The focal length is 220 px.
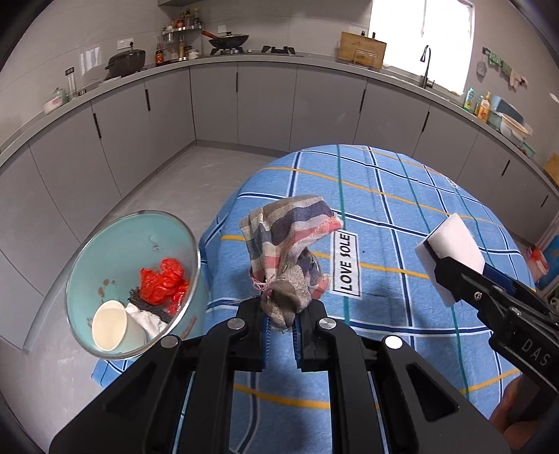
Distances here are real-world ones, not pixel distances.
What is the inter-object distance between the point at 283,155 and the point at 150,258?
137.6 centimetres

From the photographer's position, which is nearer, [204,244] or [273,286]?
[273,286]

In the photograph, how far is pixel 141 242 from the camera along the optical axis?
312 mm

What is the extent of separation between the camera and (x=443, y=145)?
1052 millimetres

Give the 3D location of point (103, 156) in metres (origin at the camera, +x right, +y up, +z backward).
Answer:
(-0.955, 0.398, -0.829)

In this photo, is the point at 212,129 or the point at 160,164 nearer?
the point at 160,164

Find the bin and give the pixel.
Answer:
(87, 276)

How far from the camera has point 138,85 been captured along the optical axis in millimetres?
840

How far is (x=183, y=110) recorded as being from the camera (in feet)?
4.379

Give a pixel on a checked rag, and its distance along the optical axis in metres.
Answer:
(287, 251), 0.096 metres

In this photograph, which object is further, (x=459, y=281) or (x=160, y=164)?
(x=160, y=164)

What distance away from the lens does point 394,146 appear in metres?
1.207

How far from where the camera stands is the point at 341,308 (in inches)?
7.75

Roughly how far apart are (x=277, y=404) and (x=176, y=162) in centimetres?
174.0

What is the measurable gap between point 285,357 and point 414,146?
4.877 ft

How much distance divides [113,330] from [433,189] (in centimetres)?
60.9

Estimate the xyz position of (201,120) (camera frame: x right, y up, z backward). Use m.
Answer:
(-0.628, 0.879, -1.489)

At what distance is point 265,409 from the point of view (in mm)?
133

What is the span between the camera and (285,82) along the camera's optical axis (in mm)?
1132

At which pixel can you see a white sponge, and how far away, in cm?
(454,251), 10.4 cm
